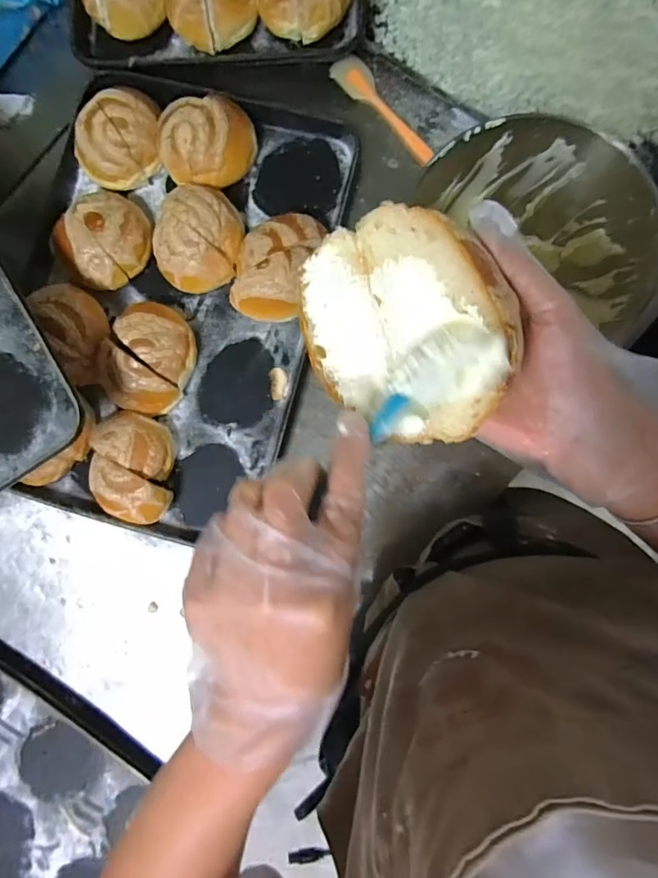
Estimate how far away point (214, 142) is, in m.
0.60
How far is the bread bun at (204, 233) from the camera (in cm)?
62.8
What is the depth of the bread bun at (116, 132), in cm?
63.8
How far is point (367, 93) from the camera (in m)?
0.64
